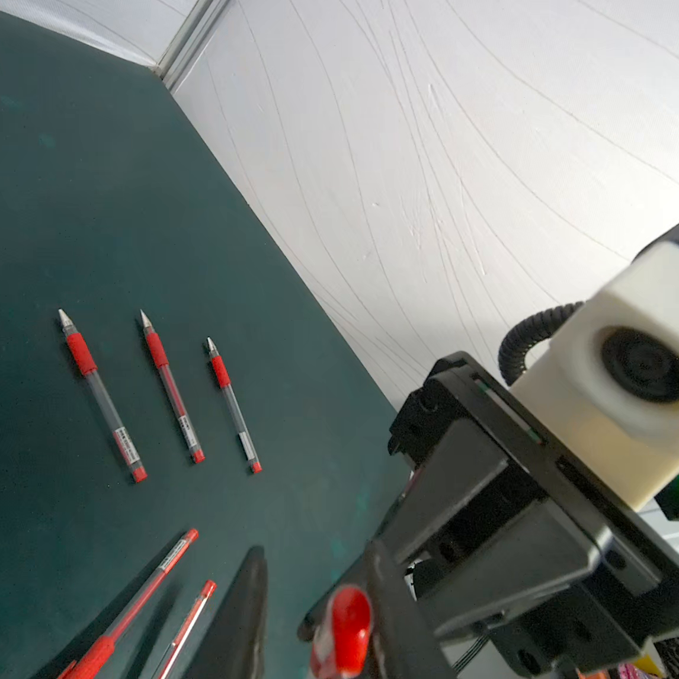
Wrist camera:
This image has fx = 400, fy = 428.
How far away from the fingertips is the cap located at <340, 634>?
The fingertips are 14 mm from the cap located at <340, 634>.
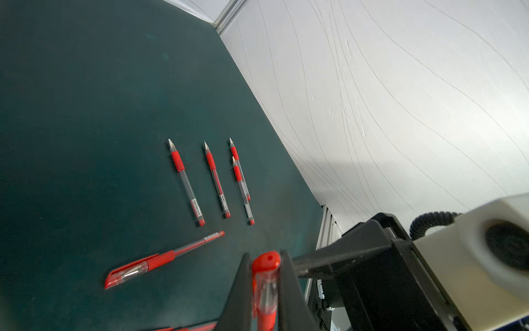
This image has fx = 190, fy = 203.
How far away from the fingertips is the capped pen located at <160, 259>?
The fingertips are 173 mm from the capped pen located at <160, 259>.
